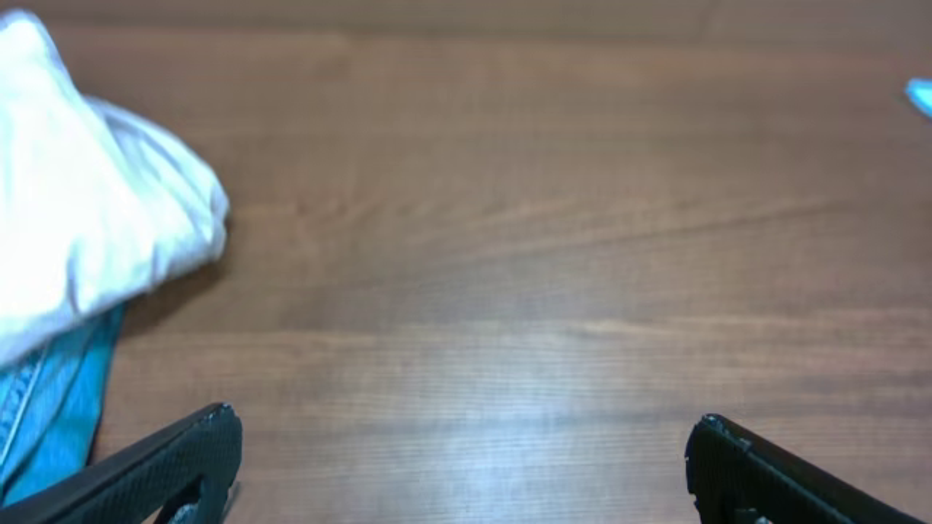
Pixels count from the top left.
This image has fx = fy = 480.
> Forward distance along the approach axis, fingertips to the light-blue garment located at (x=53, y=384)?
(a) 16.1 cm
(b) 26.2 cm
(a) 16.1 cm
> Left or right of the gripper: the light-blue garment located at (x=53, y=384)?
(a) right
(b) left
(b) left
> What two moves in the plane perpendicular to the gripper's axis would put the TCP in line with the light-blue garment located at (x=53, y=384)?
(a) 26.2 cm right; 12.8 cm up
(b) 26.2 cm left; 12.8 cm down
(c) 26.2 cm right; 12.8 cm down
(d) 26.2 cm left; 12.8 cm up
(b) 26.2 cm left; 12.8 cm down
